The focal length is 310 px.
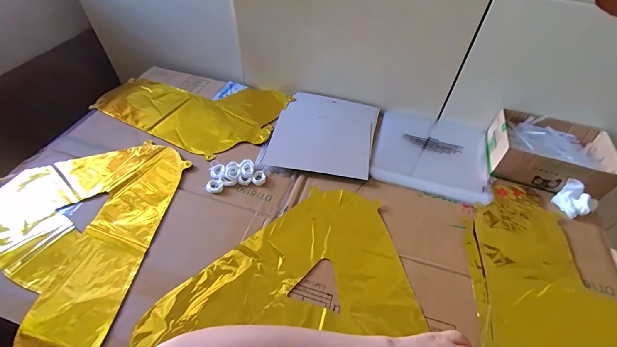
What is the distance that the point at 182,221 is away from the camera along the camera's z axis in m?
0.497

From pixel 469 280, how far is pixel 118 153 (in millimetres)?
635

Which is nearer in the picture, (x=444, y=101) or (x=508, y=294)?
(x=508, y=294)

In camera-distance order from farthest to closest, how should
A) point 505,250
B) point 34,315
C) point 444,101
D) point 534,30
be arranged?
point 444,101
point 534,30
point 505,250
point 34,315

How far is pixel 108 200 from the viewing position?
0.513 m

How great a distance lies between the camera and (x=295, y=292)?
0.427 meters

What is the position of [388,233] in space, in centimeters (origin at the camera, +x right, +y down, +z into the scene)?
(12.8, 9.5, 48.9)

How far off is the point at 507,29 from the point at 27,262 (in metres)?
0.857

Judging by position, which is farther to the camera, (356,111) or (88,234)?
(356,111)

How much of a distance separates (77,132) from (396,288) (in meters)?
0.688

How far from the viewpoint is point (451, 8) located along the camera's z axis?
533mm

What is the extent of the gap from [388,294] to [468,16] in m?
0.481

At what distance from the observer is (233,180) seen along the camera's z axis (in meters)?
0.543

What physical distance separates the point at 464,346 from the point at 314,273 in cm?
20.0

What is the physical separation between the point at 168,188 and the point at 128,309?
20.1cm

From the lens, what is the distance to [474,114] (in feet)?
2.120

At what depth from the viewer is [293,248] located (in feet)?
1.516

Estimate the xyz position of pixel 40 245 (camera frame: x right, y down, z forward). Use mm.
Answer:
(-405, 108, 463)

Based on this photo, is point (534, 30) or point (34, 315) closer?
point (34, 315)

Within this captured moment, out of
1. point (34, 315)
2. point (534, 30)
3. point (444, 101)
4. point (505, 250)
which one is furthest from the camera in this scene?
point (444, 101)

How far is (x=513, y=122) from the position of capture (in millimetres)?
611

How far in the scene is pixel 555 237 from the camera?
49.3 cm

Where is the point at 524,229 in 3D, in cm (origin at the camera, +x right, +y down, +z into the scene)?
(35.2, 9.1, 50.0)
